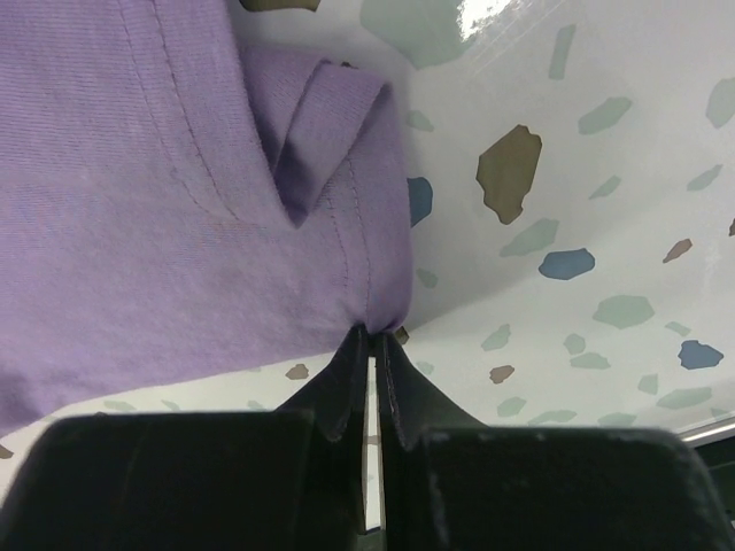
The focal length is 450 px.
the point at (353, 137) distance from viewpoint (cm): 9.5
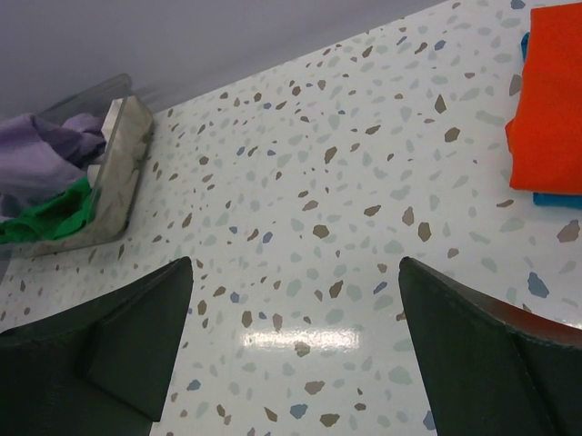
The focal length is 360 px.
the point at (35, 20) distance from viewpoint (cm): 54.8
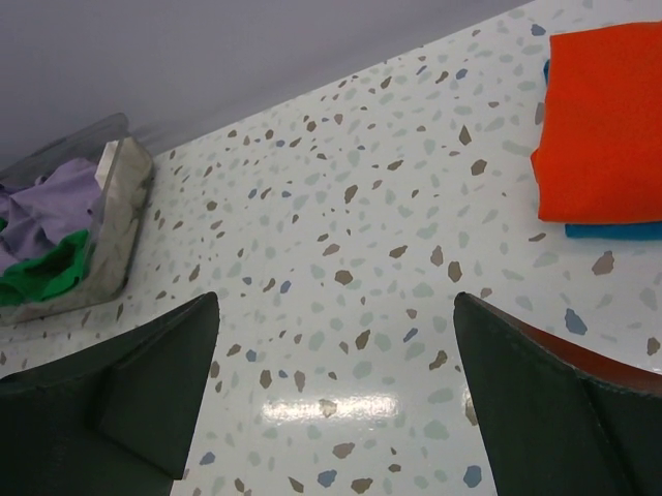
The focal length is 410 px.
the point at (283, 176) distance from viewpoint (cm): 52.5
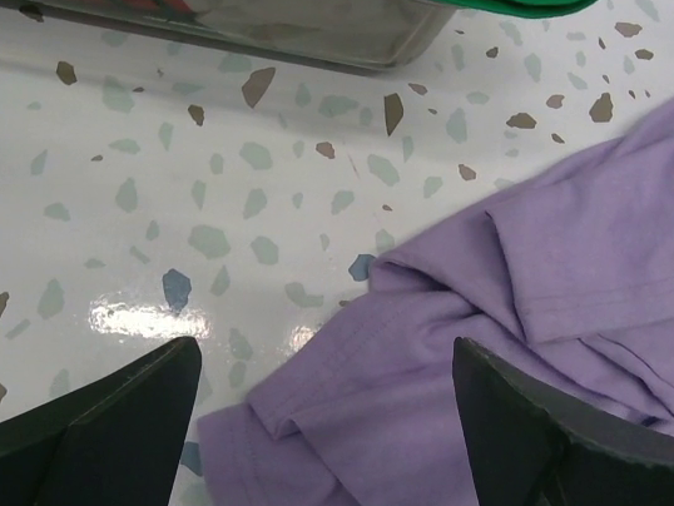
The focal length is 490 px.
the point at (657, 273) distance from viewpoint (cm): 24.3
